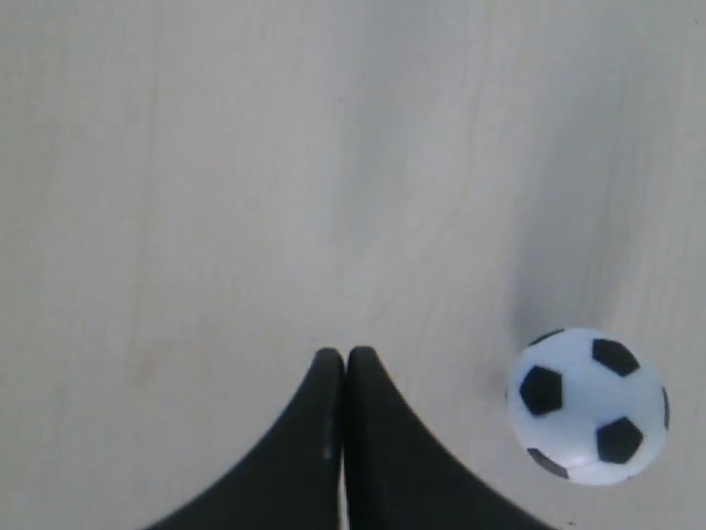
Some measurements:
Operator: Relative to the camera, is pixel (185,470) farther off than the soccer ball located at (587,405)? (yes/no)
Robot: yes
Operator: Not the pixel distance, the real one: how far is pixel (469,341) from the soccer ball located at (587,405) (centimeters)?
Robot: 4 centimeters
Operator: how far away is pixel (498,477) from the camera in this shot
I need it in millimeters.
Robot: 146 millimeters
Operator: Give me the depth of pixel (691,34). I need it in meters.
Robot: 0.15 meters
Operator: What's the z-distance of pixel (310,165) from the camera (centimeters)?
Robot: 13 centimeters
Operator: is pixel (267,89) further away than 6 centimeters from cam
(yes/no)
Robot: yes
